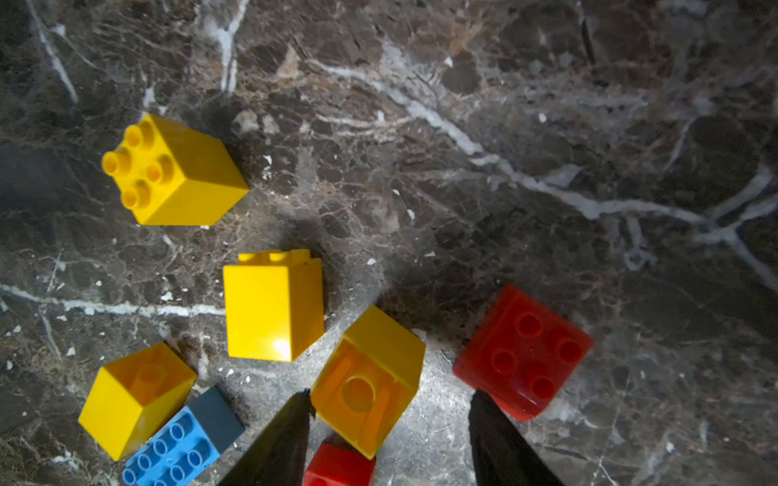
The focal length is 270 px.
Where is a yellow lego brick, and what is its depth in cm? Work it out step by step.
Pixel: (142, 387)
Edges: (103, 365), (162, 424)
Size in the image = sqrt((162 - 103)^2 + (424 - 365)^2) = 83 px
Actual size ≈ 4.4 cm
Depth = focal length * actual size / size in the image = 270 * 4.4 / 83 = 14.3 cm
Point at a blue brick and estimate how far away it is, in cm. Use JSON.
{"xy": [198, 434], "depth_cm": 14.6}
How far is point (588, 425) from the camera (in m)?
0.121
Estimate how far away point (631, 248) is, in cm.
11.2
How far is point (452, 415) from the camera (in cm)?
13.4
